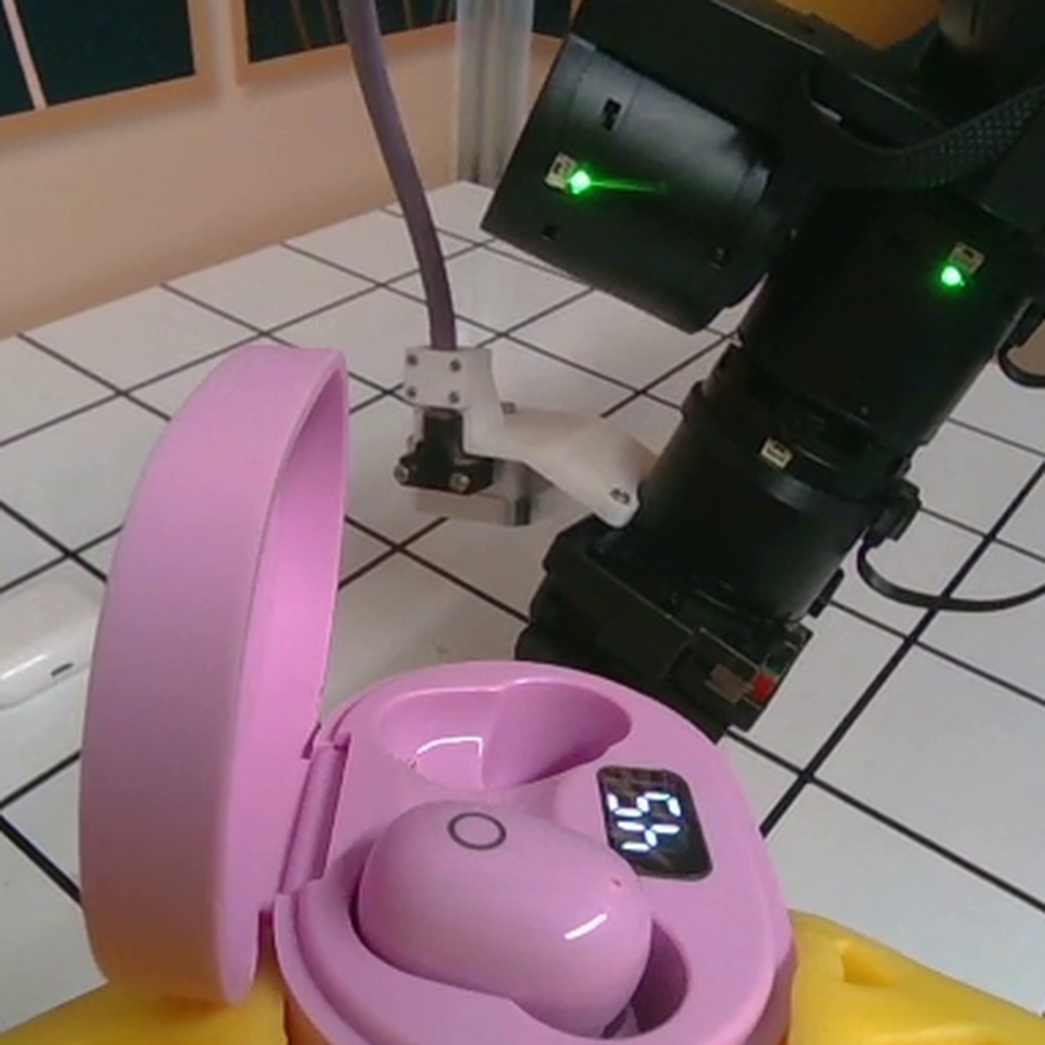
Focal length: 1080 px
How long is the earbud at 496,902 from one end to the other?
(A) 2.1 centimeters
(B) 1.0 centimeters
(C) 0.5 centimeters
(A) 2.1 centimeters
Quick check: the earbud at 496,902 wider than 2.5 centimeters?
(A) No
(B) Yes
(A) No
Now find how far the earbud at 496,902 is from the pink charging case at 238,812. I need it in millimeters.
18 millimeters.
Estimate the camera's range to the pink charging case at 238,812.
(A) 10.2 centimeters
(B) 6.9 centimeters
(B) 6.9 centimeters
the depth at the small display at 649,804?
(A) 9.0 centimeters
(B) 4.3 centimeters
(A) 9.0 centimeters
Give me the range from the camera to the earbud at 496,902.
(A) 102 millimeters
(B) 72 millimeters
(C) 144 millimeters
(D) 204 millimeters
(B) 72 millimeters
